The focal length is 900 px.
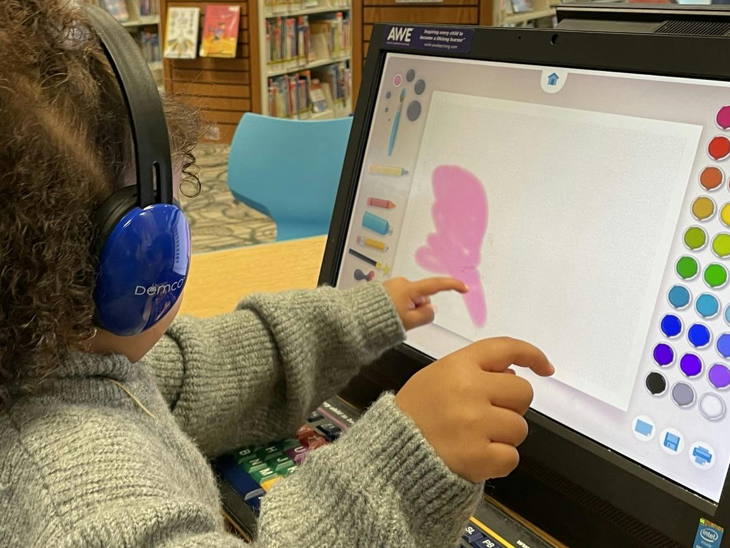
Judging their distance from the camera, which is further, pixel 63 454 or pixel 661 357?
pixel 661 357

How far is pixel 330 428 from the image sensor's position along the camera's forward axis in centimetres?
87

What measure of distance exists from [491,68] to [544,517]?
37 centimetres

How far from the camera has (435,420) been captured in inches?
18.7

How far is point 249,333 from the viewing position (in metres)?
0.86

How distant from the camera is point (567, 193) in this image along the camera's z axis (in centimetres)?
70

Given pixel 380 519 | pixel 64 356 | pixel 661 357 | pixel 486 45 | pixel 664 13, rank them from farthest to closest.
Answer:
pixel 664 13, pixel 486 45, pixel 661 357, pixel 64 356, pixel 380 519

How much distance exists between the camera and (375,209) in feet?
2.94

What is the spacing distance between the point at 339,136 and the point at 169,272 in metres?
1.74

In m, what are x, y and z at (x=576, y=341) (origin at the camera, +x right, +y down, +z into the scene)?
(0.16, 0.05, 0.68)

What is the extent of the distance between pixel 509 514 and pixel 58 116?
460 mm

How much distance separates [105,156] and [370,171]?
0.40 meters

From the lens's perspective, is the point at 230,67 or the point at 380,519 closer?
the point at 380,519

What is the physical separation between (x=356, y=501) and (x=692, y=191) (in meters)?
0.33

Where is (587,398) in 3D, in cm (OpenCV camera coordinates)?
(16, 9, 66)

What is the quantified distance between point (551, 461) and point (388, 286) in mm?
235

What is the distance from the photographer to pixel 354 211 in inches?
36.3

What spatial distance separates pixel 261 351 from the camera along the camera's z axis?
2.77ft

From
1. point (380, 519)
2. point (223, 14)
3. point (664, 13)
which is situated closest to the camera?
point (380, 519)

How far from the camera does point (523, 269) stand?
2.39 ft

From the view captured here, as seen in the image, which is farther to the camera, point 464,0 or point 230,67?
point 230,67

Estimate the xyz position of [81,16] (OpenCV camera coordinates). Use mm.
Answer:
(-169, -153, 527)

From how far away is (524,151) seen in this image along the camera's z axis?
0.74 meters
